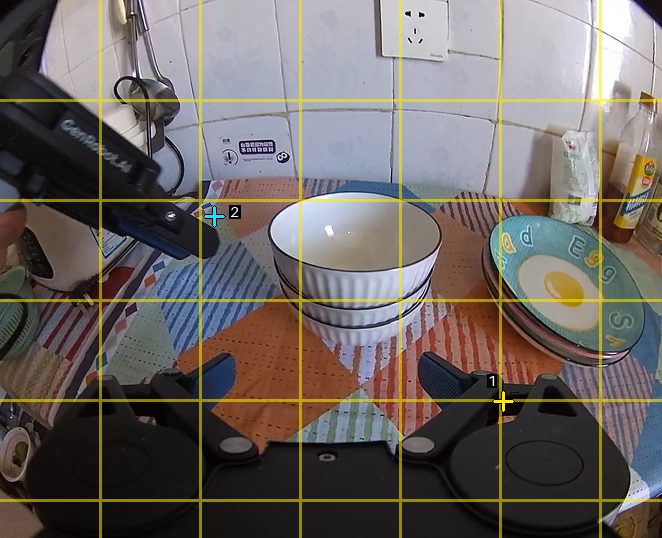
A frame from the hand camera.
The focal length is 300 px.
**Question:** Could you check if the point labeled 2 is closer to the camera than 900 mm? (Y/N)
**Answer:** Y.

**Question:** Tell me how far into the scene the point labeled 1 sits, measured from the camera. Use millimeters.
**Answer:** 80 mm.

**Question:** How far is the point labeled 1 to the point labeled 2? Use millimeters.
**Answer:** 440 mm.

